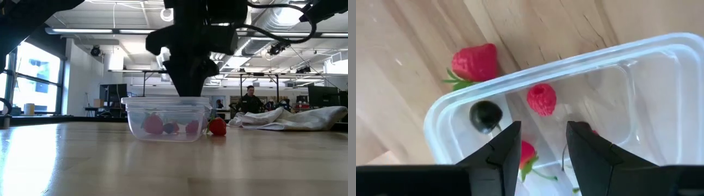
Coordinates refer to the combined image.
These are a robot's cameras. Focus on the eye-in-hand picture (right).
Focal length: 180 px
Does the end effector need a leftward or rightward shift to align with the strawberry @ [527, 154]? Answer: left
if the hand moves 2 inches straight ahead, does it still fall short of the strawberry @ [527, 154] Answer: no
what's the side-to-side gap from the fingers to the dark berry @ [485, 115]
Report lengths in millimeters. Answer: left 44 millimeters
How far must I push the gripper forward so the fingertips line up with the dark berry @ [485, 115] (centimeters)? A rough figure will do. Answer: 2 centimeters
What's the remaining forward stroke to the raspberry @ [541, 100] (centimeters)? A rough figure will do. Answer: 2 centimeters
